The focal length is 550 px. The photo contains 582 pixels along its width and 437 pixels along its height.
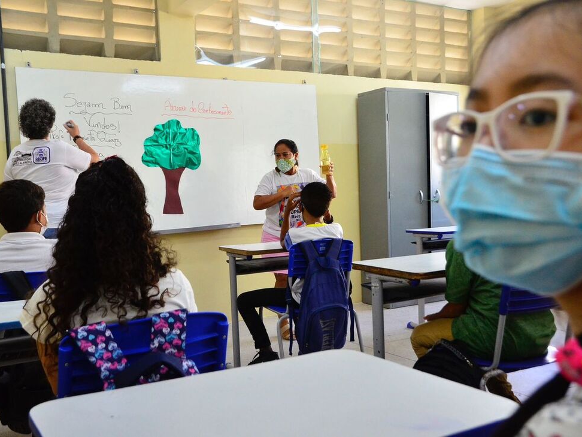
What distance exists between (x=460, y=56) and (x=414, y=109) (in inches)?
53.4

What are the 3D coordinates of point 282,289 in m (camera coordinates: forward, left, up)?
(3.54, 0.06, -0.46)

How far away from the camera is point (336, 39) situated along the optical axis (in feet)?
18.7

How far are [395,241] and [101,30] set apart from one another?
3290 mm

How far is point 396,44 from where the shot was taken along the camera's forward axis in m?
6.10

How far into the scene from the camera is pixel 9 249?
240 cm

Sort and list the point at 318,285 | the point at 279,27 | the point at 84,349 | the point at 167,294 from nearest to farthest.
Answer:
the point at 84,349, the point at 167,294, the point at 318,285, the point at 279,27

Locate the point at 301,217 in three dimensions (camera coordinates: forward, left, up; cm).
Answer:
(403, -8, 0)

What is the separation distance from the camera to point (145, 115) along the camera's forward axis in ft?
15.0

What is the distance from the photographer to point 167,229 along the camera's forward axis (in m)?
4.71

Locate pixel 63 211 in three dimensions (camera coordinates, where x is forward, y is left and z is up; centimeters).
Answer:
(341, 141, 4)

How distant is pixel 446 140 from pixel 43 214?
7.74 ft

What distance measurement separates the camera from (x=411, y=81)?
616 centimetres

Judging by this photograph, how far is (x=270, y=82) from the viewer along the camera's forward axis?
5.23 metres

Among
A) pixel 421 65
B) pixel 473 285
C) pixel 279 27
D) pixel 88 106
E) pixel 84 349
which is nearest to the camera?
pixel 84 349

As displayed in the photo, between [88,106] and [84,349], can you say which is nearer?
[84,349]

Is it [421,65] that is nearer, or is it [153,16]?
[153,16]

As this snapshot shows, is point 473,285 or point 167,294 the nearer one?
point 167,294

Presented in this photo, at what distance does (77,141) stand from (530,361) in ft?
10.6

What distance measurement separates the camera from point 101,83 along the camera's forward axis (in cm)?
437

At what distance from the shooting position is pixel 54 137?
13.7 ft

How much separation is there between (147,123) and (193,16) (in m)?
1.04

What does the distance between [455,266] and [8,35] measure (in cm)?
375
